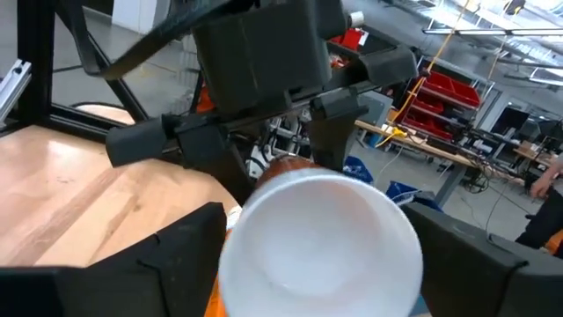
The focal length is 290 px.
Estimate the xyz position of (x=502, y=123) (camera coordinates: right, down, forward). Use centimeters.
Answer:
(301.8, -50.6, 388.7)

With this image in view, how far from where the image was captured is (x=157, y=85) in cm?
311.0

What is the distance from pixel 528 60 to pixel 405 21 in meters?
1.765

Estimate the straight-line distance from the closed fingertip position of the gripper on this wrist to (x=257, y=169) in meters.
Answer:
0.471

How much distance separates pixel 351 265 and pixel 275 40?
0.259 feet

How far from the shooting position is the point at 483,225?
9.748 ft

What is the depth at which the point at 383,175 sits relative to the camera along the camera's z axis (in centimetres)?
306.9

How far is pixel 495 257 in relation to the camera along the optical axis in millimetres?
62

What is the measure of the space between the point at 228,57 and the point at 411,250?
8.5cm

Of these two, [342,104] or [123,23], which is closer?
[342,104]

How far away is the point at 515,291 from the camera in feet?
0.186

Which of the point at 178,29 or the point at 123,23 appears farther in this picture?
the point at 123,23

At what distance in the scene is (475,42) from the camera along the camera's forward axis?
12.516 ft

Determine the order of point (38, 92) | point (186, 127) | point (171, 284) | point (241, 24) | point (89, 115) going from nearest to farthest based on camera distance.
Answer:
point (171, 284) < point (241, 24) < point (186, 127) < point (38, 92) < point (89, 115)

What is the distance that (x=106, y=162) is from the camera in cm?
47.3

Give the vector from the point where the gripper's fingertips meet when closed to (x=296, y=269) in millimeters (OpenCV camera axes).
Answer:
(-7, 12, -28)

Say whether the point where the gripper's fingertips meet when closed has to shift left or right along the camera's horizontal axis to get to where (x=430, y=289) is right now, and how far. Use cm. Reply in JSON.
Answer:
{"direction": "right", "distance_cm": 3.3}

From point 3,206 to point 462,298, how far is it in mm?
453

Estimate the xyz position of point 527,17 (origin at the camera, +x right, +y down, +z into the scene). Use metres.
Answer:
(3.087, -1.812, 3.584)

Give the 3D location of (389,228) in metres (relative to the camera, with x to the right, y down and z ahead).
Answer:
(0.028, 0.018, 0.075)

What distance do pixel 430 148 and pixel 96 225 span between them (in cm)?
225.9

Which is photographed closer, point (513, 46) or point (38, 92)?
point (38, 92)

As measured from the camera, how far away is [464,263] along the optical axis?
70mm

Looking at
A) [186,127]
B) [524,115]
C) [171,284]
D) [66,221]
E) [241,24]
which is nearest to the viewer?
[171,284]

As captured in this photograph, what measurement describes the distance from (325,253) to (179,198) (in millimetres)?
417

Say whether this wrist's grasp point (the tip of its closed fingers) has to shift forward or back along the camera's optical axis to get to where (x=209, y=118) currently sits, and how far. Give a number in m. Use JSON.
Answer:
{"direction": "forward", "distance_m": 0.049}

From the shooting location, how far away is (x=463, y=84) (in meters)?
3.641
